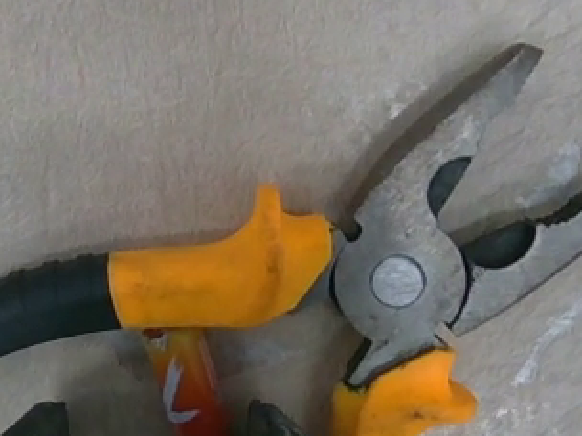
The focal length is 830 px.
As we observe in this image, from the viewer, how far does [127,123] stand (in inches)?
5.48

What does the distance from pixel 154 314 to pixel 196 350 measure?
12mm

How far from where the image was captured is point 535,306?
152 millimetres

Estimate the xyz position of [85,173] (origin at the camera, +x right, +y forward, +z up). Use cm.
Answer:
(-3.5, 14.0, 0.8)

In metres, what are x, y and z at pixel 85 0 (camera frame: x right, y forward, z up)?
(-0.034, 0.135, 0.035)

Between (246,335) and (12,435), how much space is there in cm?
4.6

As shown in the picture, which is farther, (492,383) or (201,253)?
(492,383)

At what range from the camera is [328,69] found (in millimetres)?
141

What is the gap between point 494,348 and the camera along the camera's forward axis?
6.02 inches

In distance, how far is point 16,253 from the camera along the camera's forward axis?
0.462ft

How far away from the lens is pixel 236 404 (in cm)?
14.9

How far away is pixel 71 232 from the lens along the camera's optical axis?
0.14 meters

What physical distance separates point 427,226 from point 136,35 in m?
0.06

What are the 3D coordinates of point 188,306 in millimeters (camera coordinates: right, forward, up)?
(-16, 130, -14)

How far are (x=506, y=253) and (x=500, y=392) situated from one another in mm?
29

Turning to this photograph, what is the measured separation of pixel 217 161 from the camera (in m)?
0.14

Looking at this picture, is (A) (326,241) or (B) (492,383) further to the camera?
(B) (492,383)

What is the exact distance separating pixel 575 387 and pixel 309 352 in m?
0.05

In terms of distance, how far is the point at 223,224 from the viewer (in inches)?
5.66

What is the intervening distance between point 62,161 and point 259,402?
5.5cm
